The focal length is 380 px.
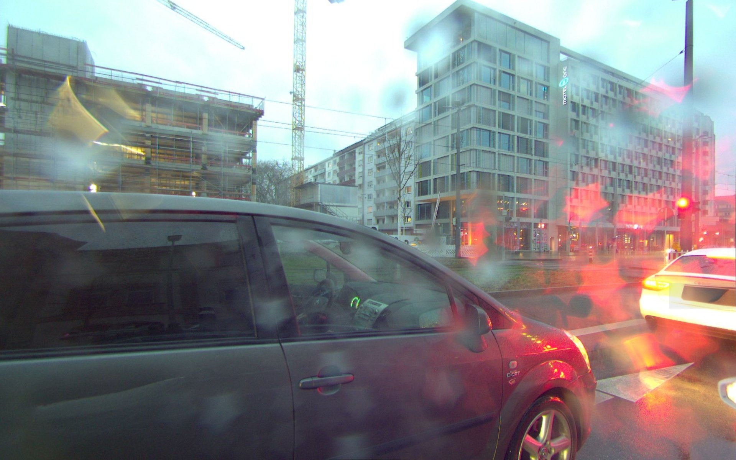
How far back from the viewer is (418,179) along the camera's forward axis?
219ft

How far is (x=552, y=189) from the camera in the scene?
6438cm

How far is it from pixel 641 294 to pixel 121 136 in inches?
1728

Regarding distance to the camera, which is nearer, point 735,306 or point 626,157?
point 735,306

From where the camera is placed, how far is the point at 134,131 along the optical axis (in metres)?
40.1

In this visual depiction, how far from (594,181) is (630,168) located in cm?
1211

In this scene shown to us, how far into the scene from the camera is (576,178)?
211ft

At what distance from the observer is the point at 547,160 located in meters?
63.8

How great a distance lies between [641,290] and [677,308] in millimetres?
504

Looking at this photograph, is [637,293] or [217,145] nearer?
[637,293]

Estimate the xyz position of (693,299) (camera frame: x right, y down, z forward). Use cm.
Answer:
(439, 87, 515)

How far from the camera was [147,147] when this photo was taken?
39011 mm

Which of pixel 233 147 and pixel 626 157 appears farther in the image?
pixel 626 157

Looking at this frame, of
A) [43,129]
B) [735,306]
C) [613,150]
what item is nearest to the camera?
[735,306]

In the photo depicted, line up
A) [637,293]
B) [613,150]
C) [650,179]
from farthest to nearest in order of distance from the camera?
[650,179] > [613,150] > [637,293]

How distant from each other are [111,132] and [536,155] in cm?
5855

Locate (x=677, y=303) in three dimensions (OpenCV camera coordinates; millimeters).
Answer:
(4283, 953, 5264)

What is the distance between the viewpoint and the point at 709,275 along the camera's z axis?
5060mm

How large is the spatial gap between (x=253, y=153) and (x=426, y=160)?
30.8 meters

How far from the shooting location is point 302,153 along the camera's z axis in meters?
66.2

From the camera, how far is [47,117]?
34970mm

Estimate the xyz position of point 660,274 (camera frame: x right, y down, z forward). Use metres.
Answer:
(4.23, 0.59, 5.51)

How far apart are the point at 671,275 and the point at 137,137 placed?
4375 centimetres
